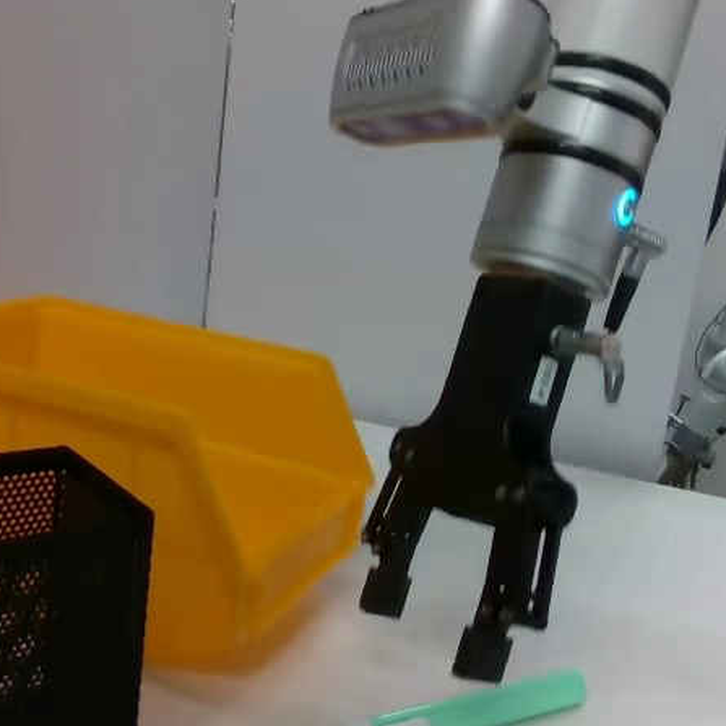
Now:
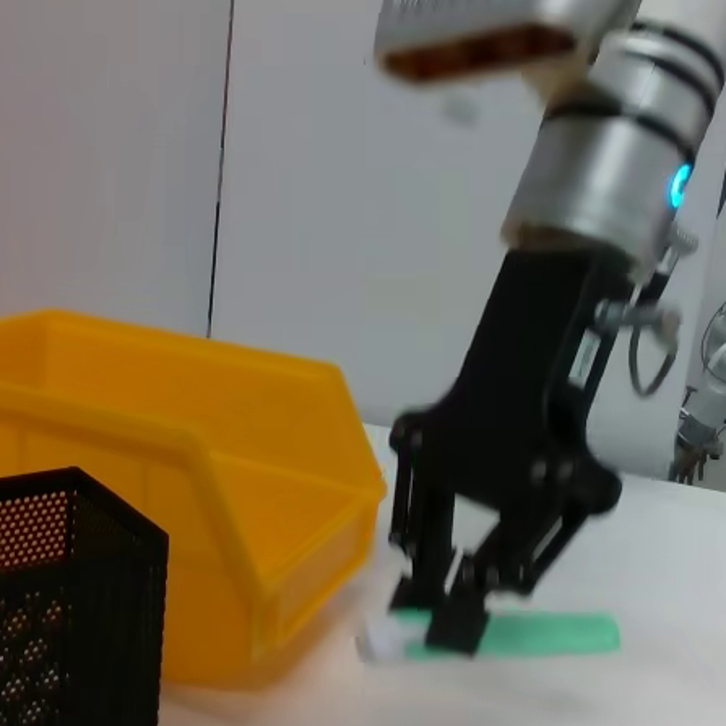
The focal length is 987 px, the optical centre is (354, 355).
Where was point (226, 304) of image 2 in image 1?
[221, 298]
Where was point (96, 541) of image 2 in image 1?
[83, 519]
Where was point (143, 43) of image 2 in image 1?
[145, 35]
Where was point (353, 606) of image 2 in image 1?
[337, 596]
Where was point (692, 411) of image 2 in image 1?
[685, 420]
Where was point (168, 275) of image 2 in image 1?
[164, 267]
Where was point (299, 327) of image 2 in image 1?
[294, 322]
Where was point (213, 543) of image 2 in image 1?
[199, 526]
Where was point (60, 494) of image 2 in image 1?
[49, 473]
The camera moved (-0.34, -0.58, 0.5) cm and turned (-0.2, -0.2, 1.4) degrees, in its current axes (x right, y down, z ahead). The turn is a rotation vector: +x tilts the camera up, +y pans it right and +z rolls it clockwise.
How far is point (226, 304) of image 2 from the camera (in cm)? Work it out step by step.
Same point in image 1: (221, 298)
Lens distortion: small
Corrected for the turn = (221, 298) rotated by (0.2, 0.2, -1.4) degrees = (223, 298)
Shift in y = 298 − 304 = -6 px, too small to triangulate
Depth by eye ≈ 84.6 cm
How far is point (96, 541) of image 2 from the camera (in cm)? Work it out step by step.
Same point in image 1: (83, 519)
Lens distortion: small
Corrected for the turn = (83, 519) rotated by (0.2, 0.2, -1.4) degrees = (91, 522)
Shift in y = 522 − 541 = -19 px
Pixels from centre = 522 − 355 = 167 px
Depth = (focal length × move down − pixels from centre × move ahead) ÷ shift = (987 × (-0.58) − 167 × 0.5) ÷ (-19) = (-572.46 − 83.5) ÷ (-19) = -655.96 ÷ (-19) = 34.5 cm
